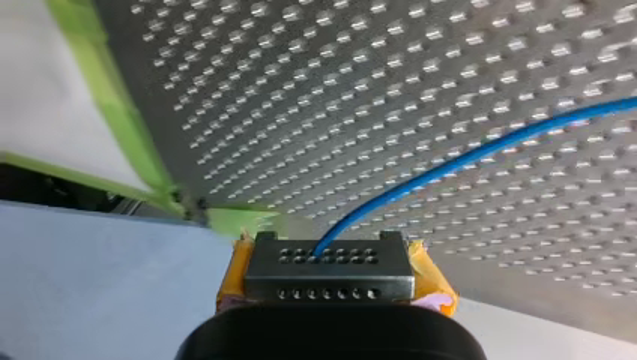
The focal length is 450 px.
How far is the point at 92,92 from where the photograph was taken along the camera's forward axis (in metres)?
0.380

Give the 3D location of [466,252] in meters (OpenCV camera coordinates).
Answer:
(0.116, 0.048, 0.361)

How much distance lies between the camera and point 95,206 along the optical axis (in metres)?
1.007

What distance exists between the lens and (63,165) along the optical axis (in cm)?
51.5

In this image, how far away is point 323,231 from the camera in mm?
415

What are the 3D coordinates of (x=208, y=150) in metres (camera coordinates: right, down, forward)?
(-0.095, -0.036, 0.383)

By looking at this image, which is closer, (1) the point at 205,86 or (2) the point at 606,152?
(2) the point at 606,152

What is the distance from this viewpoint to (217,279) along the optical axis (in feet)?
1.786

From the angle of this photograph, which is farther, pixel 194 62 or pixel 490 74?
pixel 194 62

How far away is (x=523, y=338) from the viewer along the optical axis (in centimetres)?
43.6

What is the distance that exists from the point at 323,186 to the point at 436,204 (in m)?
0.089

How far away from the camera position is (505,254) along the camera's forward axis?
345 mm

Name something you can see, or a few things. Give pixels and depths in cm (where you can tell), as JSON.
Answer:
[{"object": "perforated table", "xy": [301, 113], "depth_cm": 31.0}, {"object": "blue cable", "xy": [452, 164]}]

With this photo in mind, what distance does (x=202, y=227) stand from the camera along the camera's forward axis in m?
0.490

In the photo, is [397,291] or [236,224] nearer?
[397,291]

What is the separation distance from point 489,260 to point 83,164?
0.422 metres

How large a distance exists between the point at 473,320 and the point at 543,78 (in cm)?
27.9

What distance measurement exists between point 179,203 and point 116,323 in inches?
11.85
